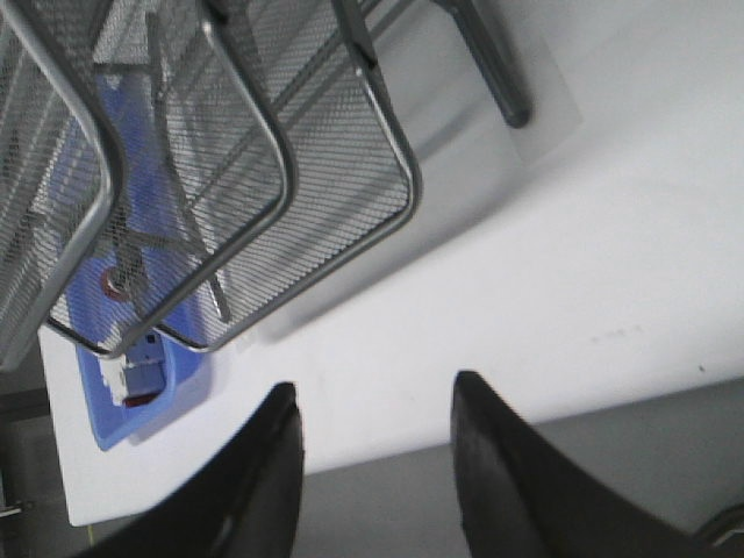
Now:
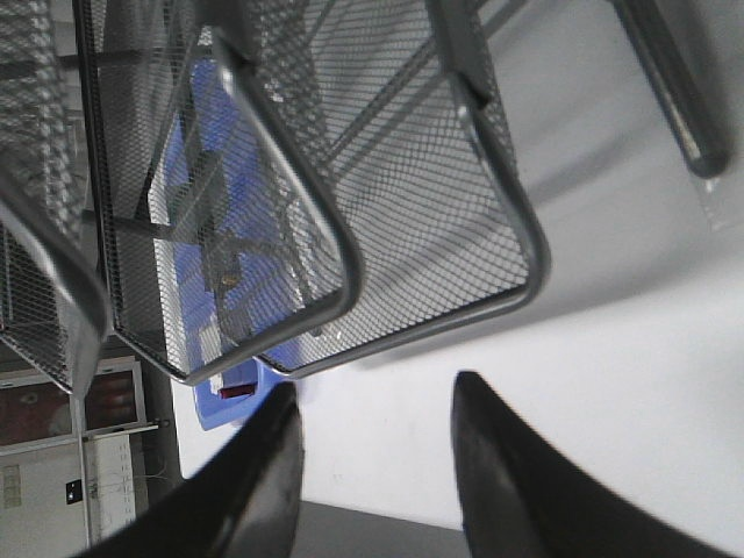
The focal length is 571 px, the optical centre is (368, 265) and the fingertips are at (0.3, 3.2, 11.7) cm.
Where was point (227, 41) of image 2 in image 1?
[209, 4]
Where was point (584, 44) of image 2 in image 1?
[433, 50]
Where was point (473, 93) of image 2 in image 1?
[365, 58]
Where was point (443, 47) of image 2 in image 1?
[343, 25]
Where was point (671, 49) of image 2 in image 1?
[490, 45]
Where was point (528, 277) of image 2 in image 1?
[408, 197]
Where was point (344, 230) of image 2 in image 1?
[283, 139]
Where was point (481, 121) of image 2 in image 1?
[372, 78]
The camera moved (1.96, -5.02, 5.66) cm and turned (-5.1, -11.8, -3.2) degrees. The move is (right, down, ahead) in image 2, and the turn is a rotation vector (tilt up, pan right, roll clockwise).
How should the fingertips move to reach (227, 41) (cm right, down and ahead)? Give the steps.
Match in image 1: (209, 4)
Lens distortion: small
With the camera's turn undone = (209, 4) rotated by (5.1, 11.8, 3.2) degrees = (342, -56)
Shift in x = 342 - 227 = 115 px
Pixels from centre = 342 - 368 = -26 px
Depth = (focal length * move right - pixels from centre * move ahead) / shift = (571 * 1.96 - (-26) * 5.66) / 115 = (1119.16 - (-147.16)) / 115 = 1266.32 / 115 = 11.0 cm
Right of the camera = (x - centre x) * depth / focal length = (227 - 368) * 11.0 / 571 = -2.7 cm
Down from the camera = (y - centre y) * depth / focal length = (41 - 265) * 11.0 / 571 = -4.3 cm
From the fingertips = (right, down, depth) - fingertips = (-2.7, -4.3, 11.0) - (0.3, 3.2, 11.7) = (-3.0, -7.5, -0.7) cm
Is that point where the fingertips would close? no
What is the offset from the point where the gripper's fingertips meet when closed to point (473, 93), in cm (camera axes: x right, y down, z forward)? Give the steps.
Match in image 1: (365, 58)
Lens distortion: small
With the camera's turn undone = (365, 58) rotated by (5.1, 11.8, 3.2) degrees = (500, -4)
Shift in y = -4 - 93 = -97 px
Pixels from centre = -4 - 265 = -269 px
Depth = (focal length * move down - pixels from centre * move ahead) / shift = (571 * (-5.02) - (-269) * 5.66) / (-97) = (-2866.42 - (-1522.54)) / (-97) = -1343.88 / (-97) = 13.9 cm
Right of the camera = (x - centre x) * depth / focal length = (473 - 368) * 13.9 / 571 = 2.6 cm
Down from the camera = (y - centre y) * depth / focal length = (93 - 265) * 13.9 / 571 = -4.2 cm
From the fingertips = (right, down, depth) - fingertips = (2.6, -4.2, 13.9) - (0.3, 3.2, 11.7) = (2.3, -7.4, 2.2) cm
Is that point where the fingertips would close? no
